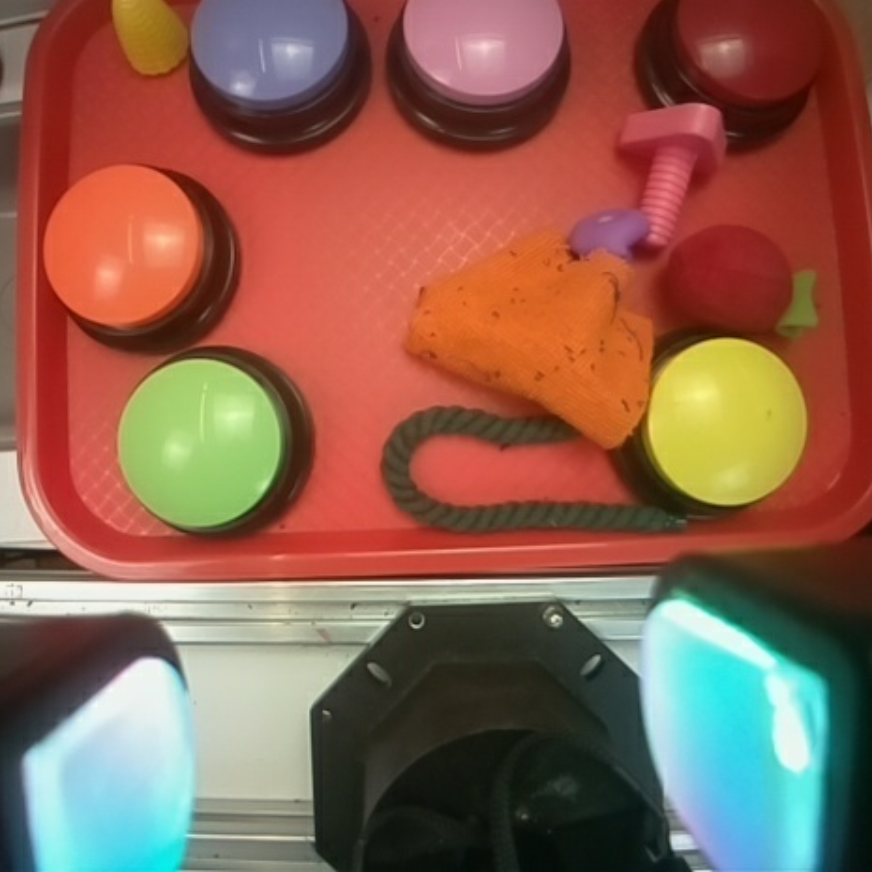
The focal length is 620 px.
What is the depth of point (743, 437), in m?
0.26
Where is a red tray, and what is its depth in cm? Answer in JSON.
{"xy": [349, 486], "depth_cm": 28.8}
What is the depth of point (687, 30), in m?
0.27
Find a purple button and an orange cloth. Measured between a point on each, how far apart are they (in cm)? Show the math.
Purple button: at (272, 36), depth ~ 26.3 cm
Orange cloth: at (531, 334), depth ~ 25.0 cm
Offset across the image ~ 17.4 cm
Depth offset = 26.3 - 25.0 = 1.3 cm
Distance = sqrt(offset across the image**2 + depth offset**2) = sqrt(17.4**2 + 1.3**2) = 17.4 cm
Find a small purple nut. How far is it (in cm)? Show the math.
Pixel: (604, 229)
Opposite edges: (571, 234), (646, 234)
Size in the image = 646 - 571 = 75 px
Physical size ~ 3.2 cm
Depth = focal length * physical size / size in the image = 620 * 3.2 / 75 = 26.5 cm
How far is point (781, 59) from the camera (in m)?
0.26
